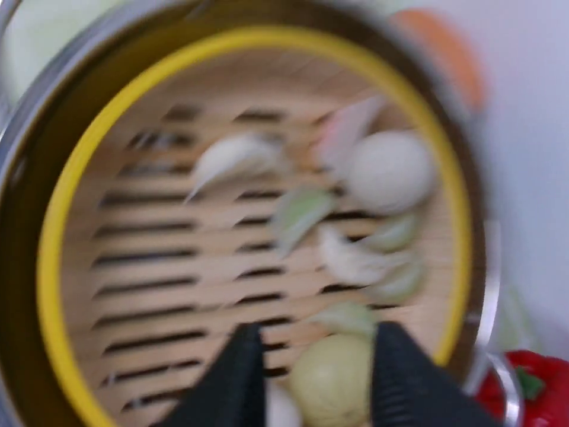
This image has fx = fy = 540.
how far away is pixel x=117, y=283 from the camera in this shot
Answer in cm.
roughly 26.0 cm
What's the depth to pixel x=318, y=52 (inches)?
roughly 11.0 in
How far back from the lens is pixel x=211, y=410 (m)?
roughly 0.081 m
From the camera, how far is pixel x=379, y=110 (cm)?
roughly 29.6 cm
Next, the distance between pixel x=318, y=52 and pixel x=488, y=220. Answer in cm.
roughly 13.8 cm
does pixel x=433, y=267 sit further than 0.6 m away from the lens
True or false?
false
